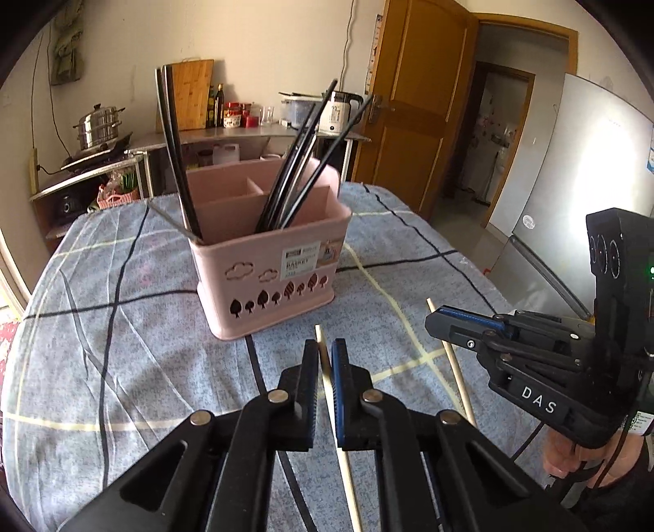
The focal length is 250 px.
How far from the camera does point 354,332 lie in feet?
0.852

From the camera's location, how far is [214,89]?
3.312 feet

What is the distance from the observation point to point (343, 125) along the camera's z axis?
42.16 inches

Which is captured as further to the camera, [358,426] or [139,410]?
[139,410]

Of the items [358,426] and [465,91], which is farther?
[465,91]

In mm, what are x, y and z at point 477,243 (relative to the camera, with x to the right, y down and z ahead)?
(1510, -373, 2109)

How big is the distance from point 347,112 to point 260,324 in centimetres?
118.2

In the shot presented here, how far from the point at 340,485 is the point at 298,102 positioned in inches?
57.85

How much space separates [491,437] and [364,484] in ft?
0.458

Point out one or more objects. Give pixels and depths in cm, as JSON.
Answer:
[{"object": "pink basket", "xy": [270, 262], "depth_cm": 20.7}]

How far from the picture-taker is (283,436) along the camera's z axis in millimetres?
65

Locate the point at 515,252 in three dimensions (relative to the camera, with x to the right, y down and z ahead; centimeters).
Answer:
(76.6, -11.6, 78.2)

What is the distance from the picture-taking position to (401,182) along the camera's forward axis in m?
1.562

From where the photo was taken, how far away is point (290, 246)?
207 millimetres

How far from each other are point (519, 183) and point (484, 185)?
139.2cm

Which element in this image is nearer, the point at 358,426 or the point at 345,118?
the point at 358,426

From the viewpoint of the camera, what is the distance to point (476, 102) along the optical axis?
208.4 cm

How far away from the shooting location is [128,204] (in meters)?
0.397
